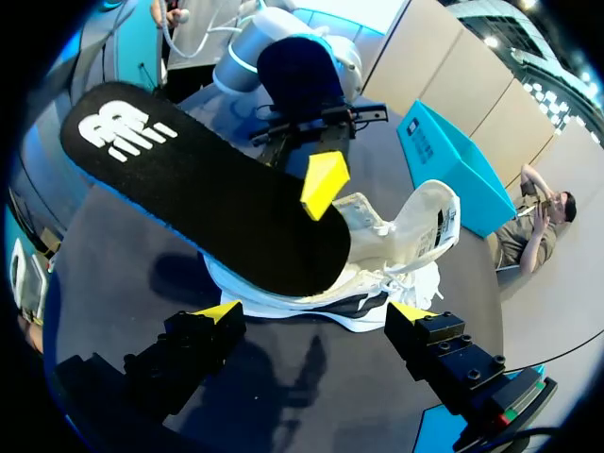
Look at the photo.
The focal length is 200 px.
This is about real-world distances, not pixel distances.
Operator: Distance, the spot at column 321, row 394 to the spot at column 258, row 338?
Robot: 0.097 metres.
Operator: Distance, the spot at column 355, row 172 to the spot at column 327, row 318?
Robot: 0.277 metres.
Operator: Distance, the spot at column 265, row 267 to the spot at column 152, row 253?
Robot: 0.197 metres.
